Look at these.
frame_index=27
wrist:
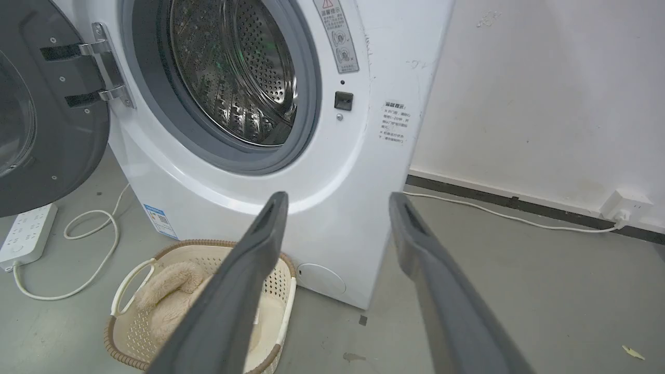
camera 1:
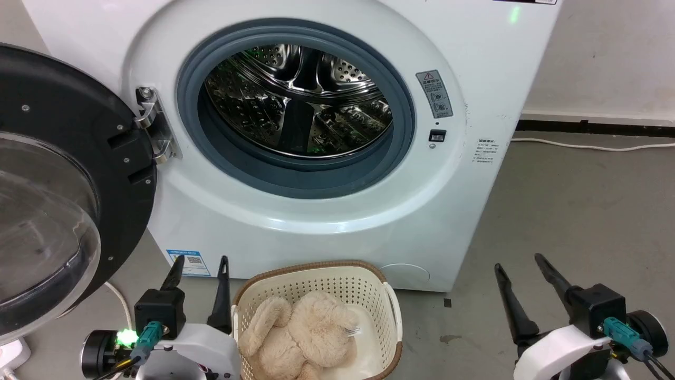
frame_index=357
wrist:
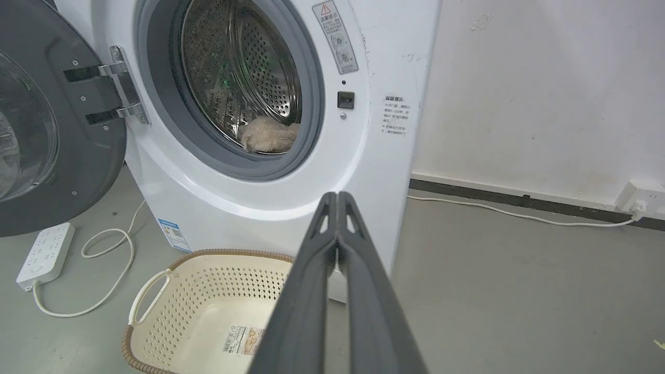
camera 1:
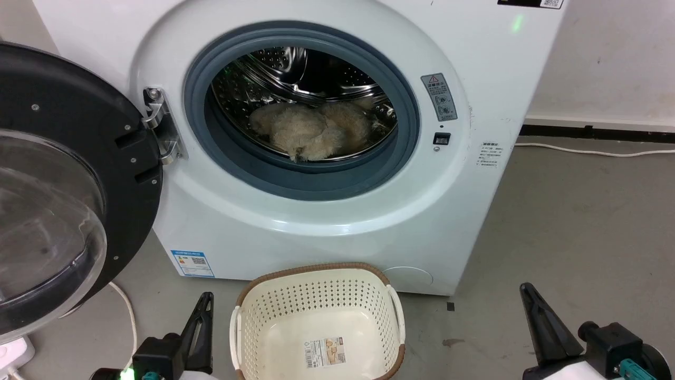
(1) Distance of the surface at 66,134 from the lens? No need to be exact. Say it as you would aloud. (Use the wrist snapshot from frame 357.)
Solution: Seventeen inches.
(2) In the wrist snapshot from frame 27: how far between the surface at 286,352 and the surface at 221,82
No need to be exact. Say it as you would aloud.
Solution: Twenty-four inches.
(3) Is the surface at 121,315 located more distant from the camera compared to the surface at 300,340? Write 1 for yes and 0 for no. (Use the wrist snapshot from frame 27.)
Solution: 0
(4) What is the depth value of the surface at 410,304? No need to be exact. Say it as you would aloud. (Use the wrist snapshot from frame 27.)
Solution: Twenty-four inches.
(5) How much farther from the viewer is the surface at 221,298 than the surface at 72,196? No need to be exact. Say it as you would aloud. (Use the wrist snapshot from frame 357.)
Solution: Five inches.
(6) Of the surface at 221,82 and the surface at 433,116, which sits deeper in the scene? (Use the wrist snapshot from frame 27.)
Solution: The surface at 433,116.
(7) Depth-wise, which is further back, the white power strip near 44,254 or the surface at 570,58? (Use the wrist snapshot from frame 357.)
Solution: The white power strip near 44,254.
